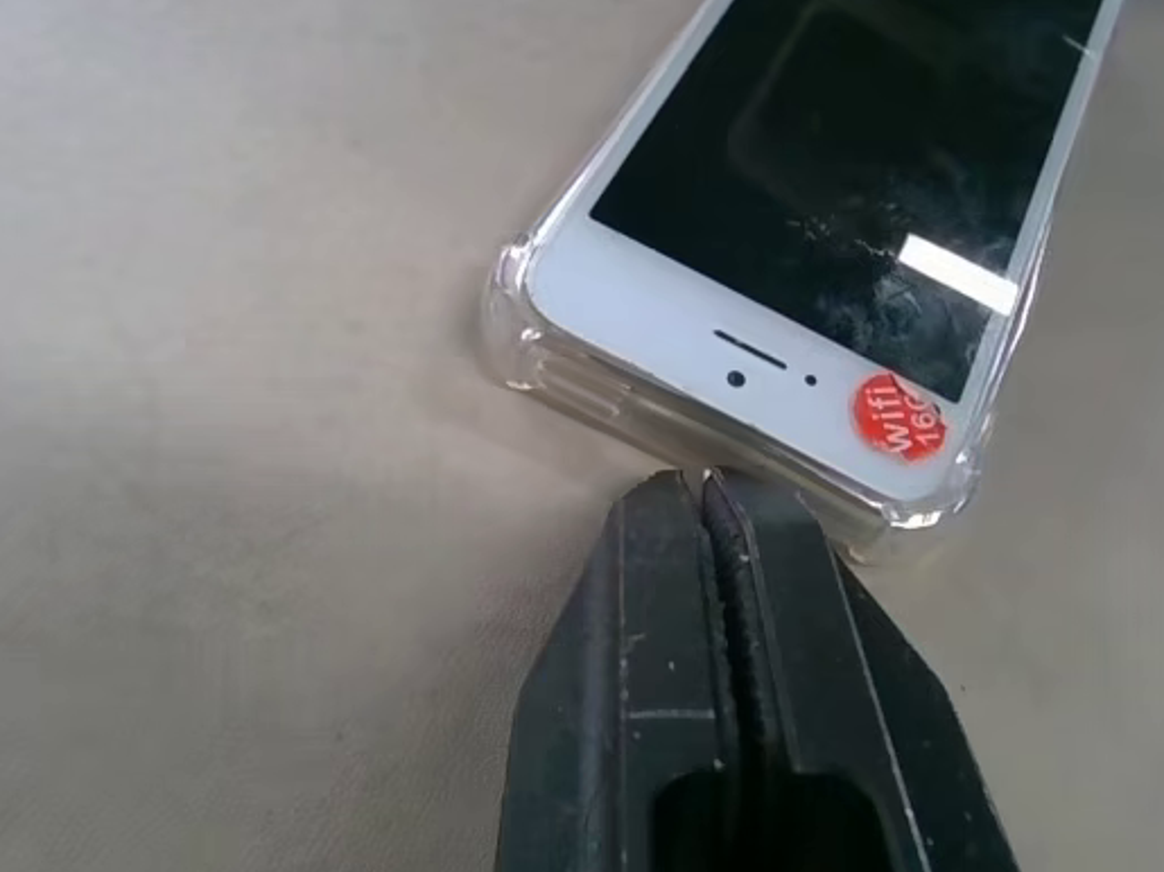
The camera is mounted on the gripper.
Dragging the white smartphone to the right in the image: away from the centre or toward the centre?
away from the centre
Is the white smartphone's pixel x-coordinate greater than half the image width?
yes
